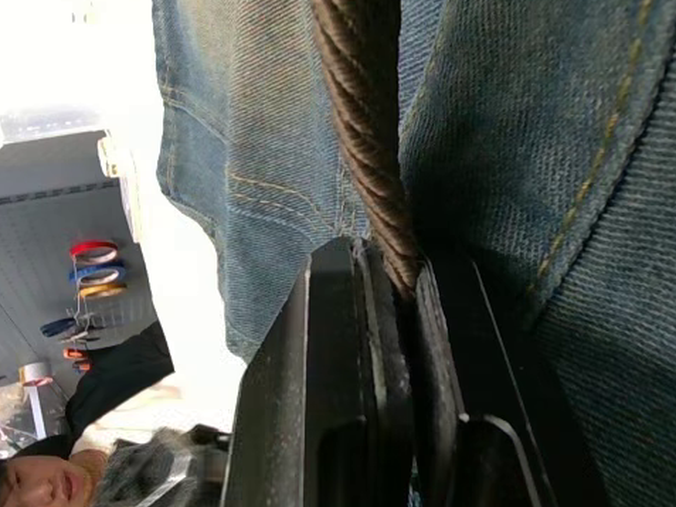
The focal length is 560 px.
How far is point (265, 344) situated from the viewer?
7.0 centimetres

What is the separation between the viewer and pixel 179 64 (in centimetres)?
28.1

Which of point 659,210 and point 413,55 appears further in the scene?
point 413,55

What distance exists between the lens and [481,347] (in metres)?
0.064

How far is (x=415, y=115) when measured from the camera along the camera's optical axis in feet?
0.308

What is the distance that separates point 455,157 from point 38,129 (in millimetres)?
629

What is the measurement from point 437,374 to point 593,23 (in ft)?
0.155

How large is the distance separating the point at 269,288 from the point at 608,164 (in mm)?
122

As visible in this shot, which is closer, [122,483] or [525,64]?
[525,64]

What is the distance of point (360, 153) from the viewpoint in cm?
7.3

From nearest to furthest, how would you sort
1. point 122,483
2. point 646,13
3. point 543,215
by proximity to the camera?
1. point 646,13
2. point 543,215
3. point 122,483

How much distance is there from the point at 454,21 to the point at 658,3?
0.103 ft

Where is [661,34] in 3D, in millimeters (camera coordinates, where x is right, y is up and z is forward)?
(37, 25, 60)

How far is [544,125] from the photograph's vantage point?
77mm

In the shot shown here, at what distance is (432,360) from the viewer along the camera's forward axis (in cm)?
6.5

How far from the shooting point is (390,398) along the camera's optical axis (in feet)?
0.203

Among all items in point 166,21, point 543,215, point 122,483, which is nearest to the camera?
point 543,215

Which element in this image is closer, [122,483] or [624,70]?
[624,70]

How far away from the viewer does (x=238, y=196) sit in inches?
6.73

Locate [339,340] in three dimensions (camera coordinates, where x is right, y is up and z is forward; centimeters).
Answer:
(0.0, -1.0, 6.4)

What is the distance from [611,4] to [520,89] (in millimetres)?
17

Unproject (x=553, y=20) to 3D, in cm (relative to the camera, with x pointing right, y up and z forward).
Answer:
(2.9, 3.1, 7.1)

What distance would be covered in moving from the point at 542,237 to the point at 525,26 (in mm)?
31
